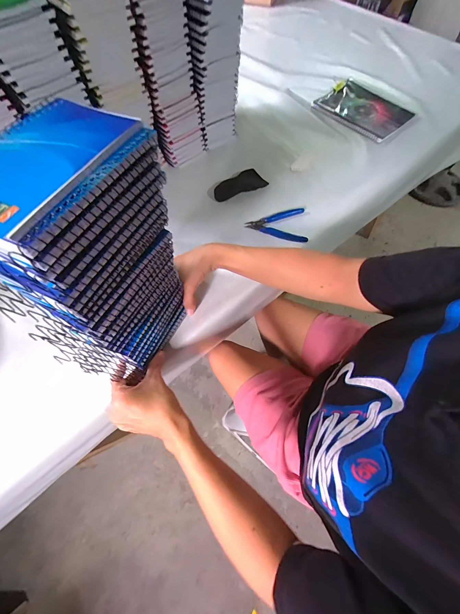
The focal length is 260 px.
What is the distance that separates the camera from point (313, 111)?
0.649 meters

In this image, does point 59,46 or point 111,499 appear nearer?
point 59,46

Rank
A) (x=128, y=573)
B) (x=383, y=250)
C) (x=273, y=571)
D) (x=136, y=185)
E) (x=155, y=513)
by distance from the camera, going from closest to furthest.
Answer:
1. (x=136, y=185)
2. (x=273, y=571)
3. (x=128, y=573)
4. (x=155, y=513)
5. (x=383, y=250)

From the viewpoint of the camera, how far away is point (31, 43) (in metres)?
0.316

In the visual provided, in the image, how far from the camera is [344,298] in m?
0.356

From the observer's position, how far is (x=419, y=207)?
1478 mm

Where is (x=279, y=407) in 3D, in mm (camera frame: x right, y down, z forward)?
(93, 189, 482)

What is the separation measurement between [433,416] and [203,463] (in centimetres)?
23.2

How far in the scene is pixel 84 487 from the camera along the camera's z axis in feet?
3.236

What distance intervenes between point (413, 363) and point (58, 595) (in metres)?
1.385

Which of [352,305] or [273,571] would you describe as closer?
[273,571]

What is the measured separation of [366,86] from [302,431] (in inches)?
34.56

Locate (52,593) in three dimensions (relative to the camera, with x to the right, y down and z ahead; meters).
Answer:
(-0.613, 0.988, 0.884)

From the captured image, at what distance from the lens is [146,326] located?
1.098ft

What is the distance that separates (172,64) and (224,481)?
647mm

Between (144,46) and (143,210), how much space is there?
13.99 inches

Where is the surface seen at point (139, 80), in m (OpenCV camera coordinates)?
(-0.147, -0.369, 0.417)

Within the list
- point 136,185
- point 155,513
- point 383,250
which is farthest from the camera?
point 383,250

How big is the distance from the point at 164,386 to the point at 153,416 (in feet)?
0.130

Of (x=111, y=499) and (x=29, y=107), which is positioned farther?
(x=111, y=499)

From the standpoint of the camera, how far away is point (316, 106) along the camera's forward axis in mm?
656

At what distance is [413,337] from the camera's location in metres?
0.237

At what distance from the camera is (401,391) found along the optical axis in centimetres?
23.1
